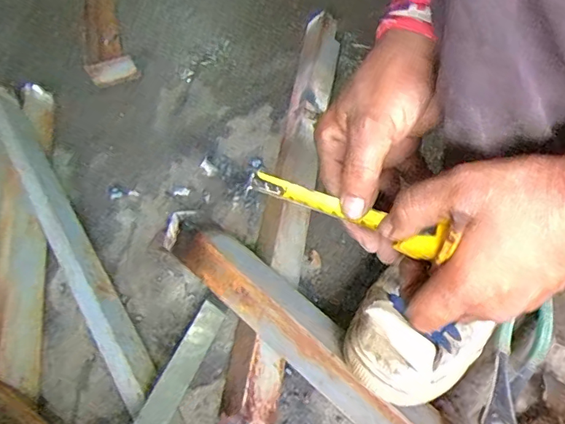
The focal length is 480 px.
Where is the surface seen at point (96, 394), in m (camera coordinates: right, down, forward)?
(-0.178, 0.174, 0.474)

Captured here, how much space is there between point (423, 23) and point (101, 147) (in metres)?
0.479

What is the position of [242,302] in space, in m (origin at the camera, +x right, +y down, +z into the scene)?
(-0.037, 0.084, 0.451)

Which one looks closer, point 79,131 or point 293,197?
point 293,197

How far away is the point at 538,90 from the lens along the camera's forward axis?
0.233m

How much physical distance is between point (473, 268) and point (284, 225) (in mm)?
275

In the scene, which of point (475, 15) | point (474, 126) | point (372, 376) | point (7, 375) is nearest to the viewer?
point (475, 15)

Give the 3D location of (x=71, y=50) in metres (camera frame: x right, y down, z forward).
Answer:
(-0.295, -0.228, 0.692)

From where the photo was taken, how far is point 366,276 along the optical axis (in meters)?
0.491

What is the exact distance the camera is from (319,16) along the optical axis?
2.270ft

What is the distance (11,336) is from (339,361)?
0.334 metres

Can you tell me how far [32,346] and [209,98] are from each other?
0.364m

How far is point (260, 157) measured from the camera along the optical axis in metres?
0.590

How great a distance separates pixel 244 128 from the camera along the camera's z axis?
0.628 meters

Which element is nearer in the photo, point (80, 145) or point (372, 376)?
point (372, 376)

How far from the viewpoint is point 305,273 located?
49.9 centimetres

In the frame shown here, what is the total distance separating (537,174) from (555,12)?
0.075 metres

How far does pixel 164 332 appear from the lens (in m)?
0.491

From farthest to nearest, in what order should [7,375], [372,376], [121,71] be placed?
[121,71] > [7,375] > [372,376]

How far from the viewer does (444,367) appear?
37.9 cm

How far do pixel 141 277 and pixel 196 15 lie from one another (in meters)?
0.441

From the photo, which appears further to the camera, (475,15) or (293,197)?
(293,197)

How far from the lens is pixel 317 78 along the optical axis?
0.622m
